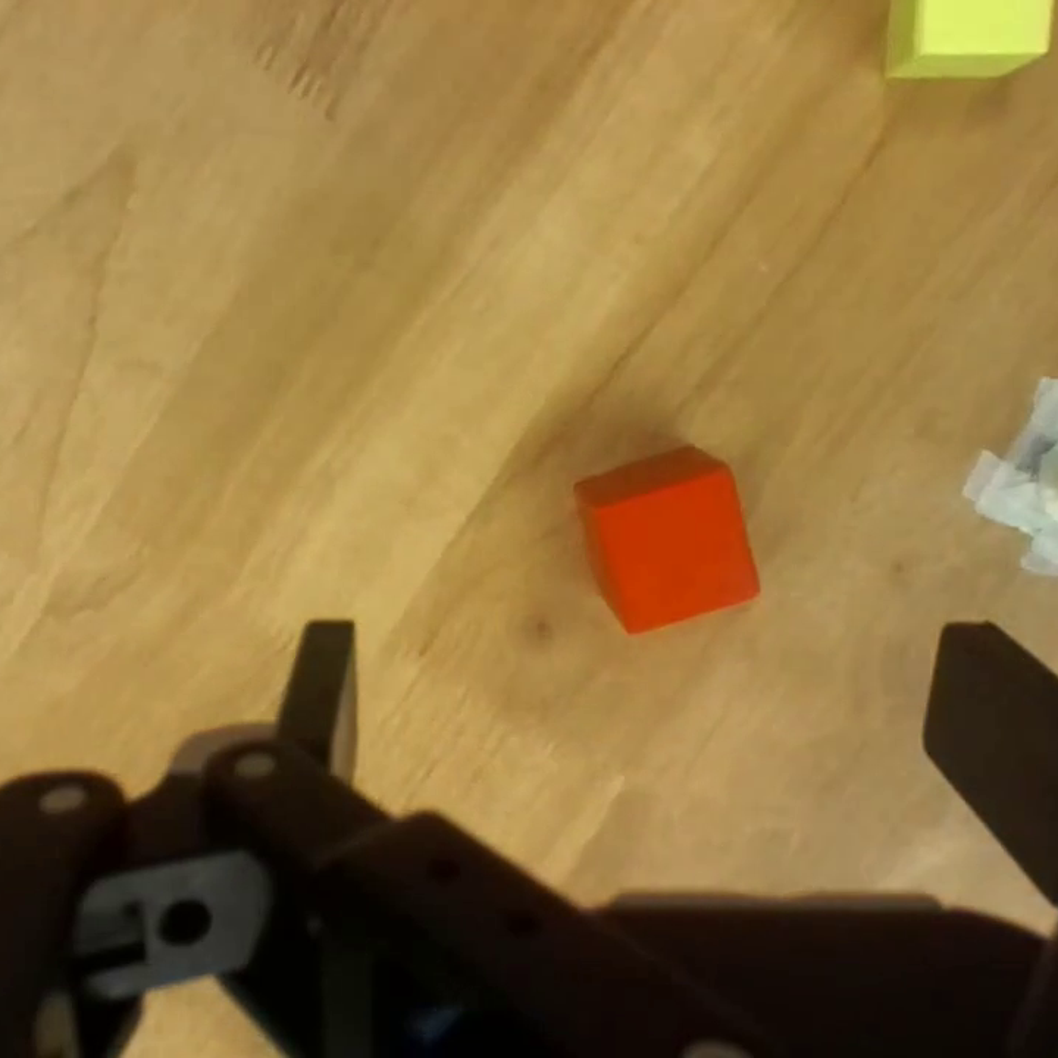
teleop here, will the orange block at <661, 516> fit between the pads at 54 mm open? yes
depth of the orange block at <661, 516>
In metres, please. 0.239 m from the camera.
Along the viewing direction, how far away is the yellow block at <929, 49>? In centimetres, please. Roughly 22.3 cm.
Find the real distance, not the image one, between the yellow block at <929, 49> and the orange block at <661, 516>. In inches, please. Estimated: 4.3 in.
